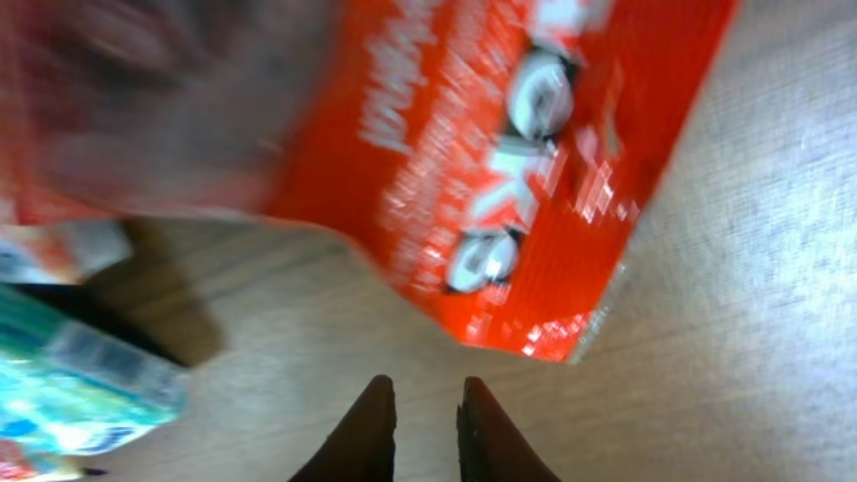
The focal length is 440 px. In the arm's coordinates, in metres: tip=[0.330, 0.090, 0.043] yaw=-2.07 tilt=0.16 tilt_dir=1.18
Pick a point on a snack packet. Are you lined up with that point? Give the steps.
Snack packet: at (474, 149)
Going straight down, the gripper lands at: (451, 277)
Gap right in the picture ~ 0.008 m
Gap up in the picture ~ 0.051 m
Picture right, in the arm's axes = (cos(yaw), sin(yaw)) = (cos(-2.07), sin(-2.07)) = (-0.479, -0.878)
Picture up, in the arm's axes = (-sin(yaw), cos(yaw)) = (0.878, -0.479)
Move = gap right * picture right + gap up * picture up = 0.008 * (-0.479, -0.878) + 0.051 * (0.878, -0.479) = (0.041, -0.031) m
Goal = tip + move = (0.330, 0.090) + (0.041, -0.031) = (0.371, 0.059) m
Distance to move = sqrt(0.041**2 + (-0.031)**2) = 0.051 m
Lined up (within 0.02 m)? 0.051 >= 0.02, so no
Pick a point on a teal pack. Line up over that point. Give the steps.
Teal pack: at (90, 390)
Going straight down, the gripper lands at: (451, 277)
Gap right in the picture ~ -0.121 m
Gap up in the picture ~ -0.040 m
Picture right, in the arm's axes = (cos(yaw), sin(yaw)) = (cos(-2.07), sin(-2.07)) = (-0.479, -0.878)
Picture up, in the arm's axes = (-sin(yaw), cos(yaw)) = (0.878, -0.479)
Move = gap right * picture right + gap up * picture up = -0.121 * (-0.479, -0.878) + (-0.040) * (0.878, -0.479) = (0.023, 0.125) m
Goal = tip + move = (0.330, 0.090) + (0.023, 0.125) = (0.353, 0.215) m
Distance to move = sqrt(0.023**2 + 0.125**2) = 0.127 m
Lined up before the move (within 0.02 m)? 0.127 >= 0.02, so no
